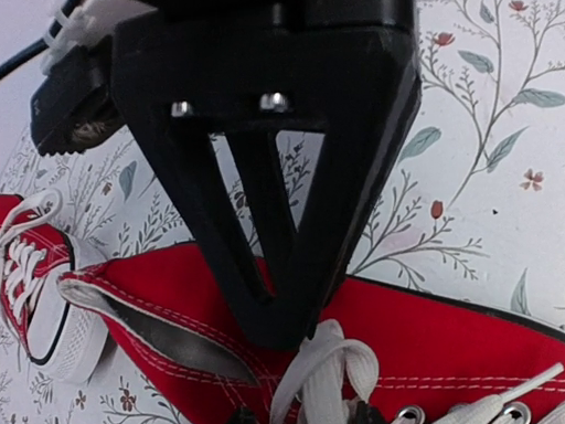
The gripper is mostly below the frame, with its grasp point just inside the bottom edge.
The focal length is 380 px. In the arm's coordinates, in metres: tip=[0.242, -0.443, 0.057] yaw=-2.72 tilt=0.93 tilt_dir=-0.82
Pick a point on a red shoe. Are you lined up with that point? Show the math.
Red shoe: pixel (19, 262)
Where the gripper would land if lowered straight down: (306, 422)
Gap right in the image ≈ -0.220 m
Gap up in the image ≈ 0.074 m
Image right, in the arm's axes = (cos(yaw), sin(yaw)) = (cos(-2.72), sin(-2.72)) = (-0.912, -0.409)
Image up, in the arm's axes = (-sin(yaw), cos(yaw)) = (0.409, -0.912)
Move = gap right × image right + gap up × image up = -0.220 × (-0.912, -0.409) + 0.074 × (0.409, -0.912) = (0.231, 0.022) m
New position = tip + move = (0.242, -0.443) + (0.231, 0.022) = (0.473, -0.421) m
Length of the move = √(0.231² + 0.022²) = 0.232 m
Lined up (within 0.02 m)? 0.232 ≥ 0.02, so no
